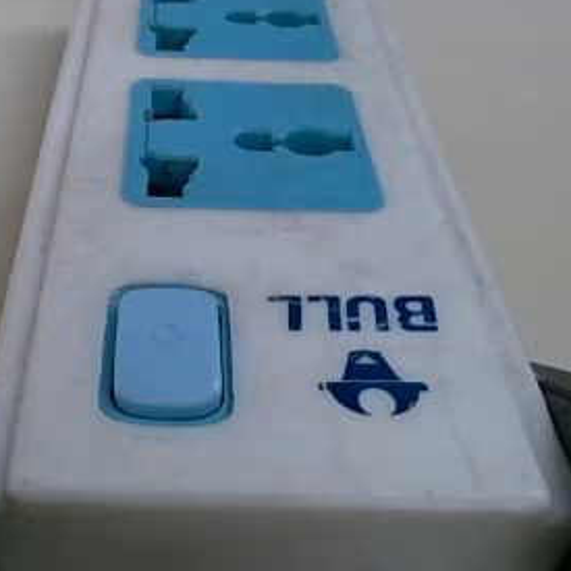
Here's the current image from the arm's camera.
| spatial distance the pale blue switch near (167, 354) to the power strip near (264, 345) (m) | 0.01 |
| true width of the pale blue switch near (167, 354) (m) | 0.01 |
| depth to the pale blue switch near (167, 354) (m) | 0.08 |
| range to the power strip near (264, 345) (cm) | 9 |
